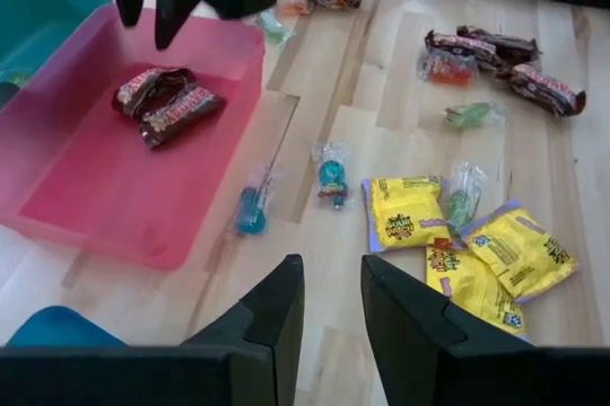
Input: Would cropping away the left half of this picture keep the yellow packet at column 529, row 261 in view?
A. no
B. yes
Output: B. yes
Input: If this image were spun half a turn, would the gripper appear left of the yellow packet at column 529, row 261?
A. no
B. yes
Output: A. no
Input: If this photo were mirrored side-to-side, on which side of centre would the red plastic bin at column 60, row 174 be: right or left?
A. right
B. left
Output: A. right
